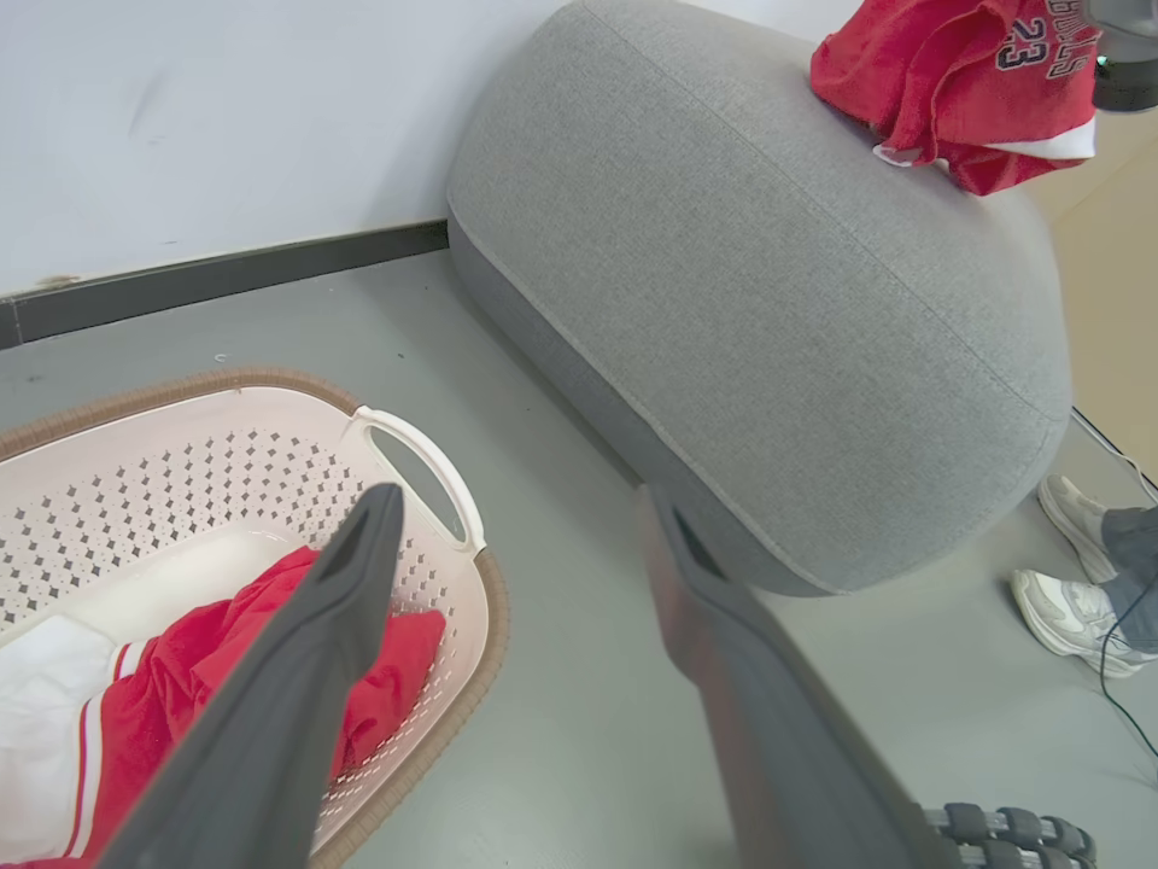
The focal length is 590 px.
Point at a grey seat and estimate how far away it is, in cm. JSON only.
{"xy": [781, 305], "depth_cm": 44.0}
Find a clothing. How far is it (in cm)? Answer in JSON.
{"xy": [1156, 623], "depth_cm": 79.8}
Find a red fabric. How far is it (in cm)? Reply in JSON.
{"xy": [963, 74], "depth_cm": 40.1}
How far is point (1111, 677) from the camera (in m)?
0.881
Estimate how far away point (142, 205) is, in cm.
43.6
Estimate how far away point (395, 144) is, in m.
0.566
